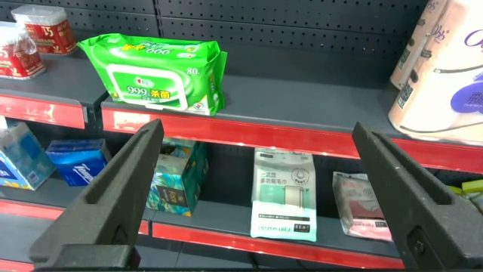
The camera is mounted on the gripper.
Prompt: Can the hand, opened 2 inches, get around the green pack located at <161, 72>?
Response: No

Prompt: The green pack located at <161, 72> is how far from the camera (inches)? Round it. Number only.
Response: 13

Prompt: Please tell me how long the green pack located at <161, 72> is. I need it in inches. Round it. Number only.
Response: 7

